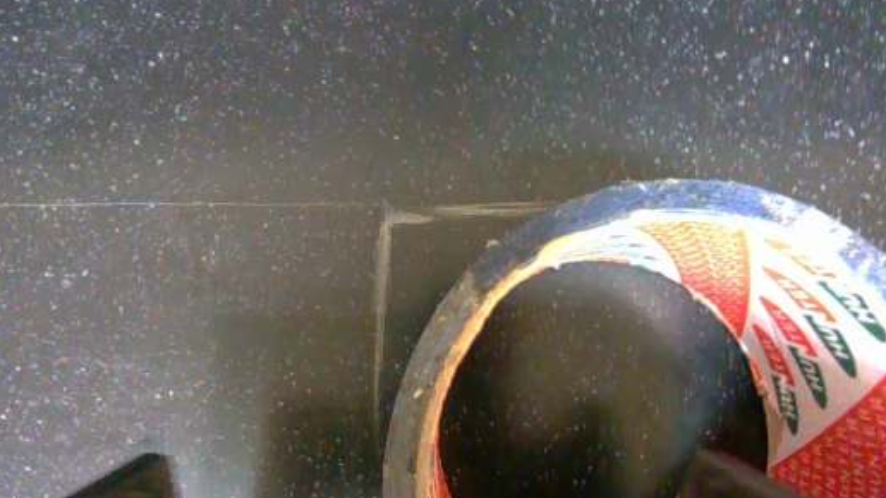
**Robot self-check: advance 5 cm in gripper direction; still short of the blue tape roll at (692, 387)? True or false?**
false

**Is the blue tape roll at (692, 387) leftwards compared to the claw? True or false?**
false

